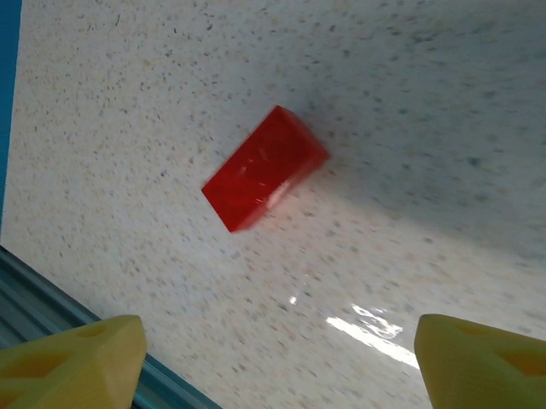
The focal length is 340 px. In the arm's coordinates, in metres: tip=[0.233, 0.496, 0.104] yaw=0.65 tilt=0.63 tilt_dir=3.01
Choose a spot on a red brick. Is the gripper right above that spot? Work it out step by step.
Red brick: at (264, 168)
Going straight down, the gripper lands at: (358, 270)
Error right in the image ≈ -0.039 m
Error up in the image ≈ 0.052 m
Image right, in the arm's axes = (cos(yaw), sin(yaw)) = (cos(0.65), sin(0.65)) = (0.796, 0.605)
Image up, in the arm's axes = (-sin(yaw), cos(yaw)) = (-0.605, 0.796)
Move = error right × image right + error up × image up = -0.039 × (0.796, 0.605) + 0.052 × (-0.605, 0.796) = (-0.063, 0.018) m
Target = tip + move = (0.233, 0.496) + (-0.063, 0.018) = (0.170, 0.514) m
Distance to move = √((-0.063)² + 0.018²) = 0.066 m
Lined up (within 0.02 m)? 0.066 ≥ 0.02, so no
